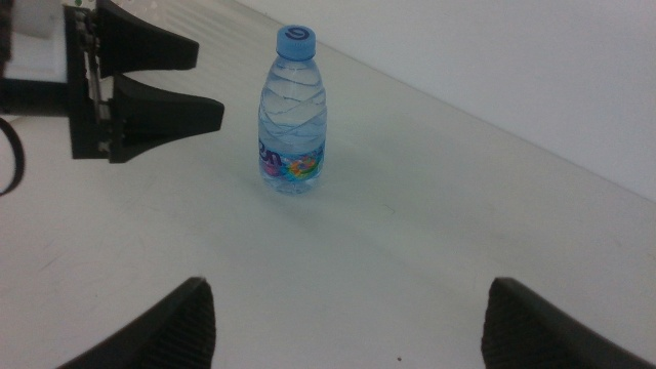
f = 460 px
please estimate depth for the blue cap at pixel (297, 39)
approximately 14.8 inches
please estimate depth for the bottle at pixel (292, 101)
approximately 15.7 inches
Where is the bottle at pixel (292, 101) left-right relative to the gripper fingers, and how far?
left: 1.5 inches
What up/down adjustment of the end effector, in its own frame, centers it on the blue cap at pixel (297, 39)?
up: 2.0 inches
